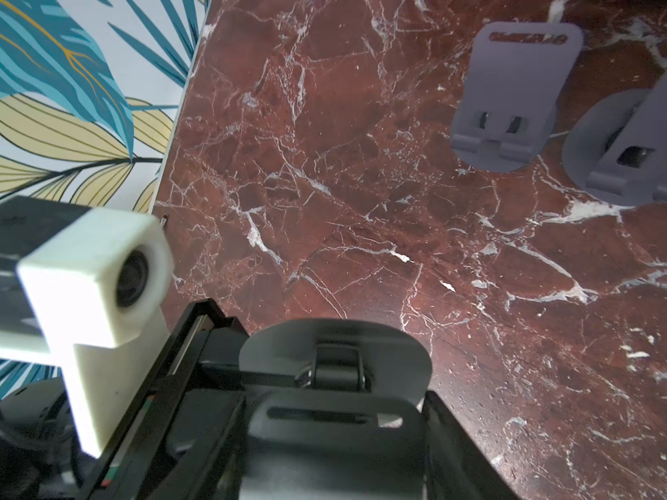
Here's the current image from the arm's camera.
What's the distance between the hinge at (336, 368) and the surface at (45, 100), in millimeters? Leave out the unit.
534

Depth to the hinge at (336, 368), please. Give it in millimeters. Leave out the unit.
101

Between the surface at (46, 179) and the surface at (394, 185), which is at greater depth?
surface at (46, 179)

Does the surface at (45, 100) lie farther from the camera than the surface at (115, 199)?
no

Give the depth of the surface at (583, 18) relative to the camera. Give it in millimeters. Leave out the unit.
242

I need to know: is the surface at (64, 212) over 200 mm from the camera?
no

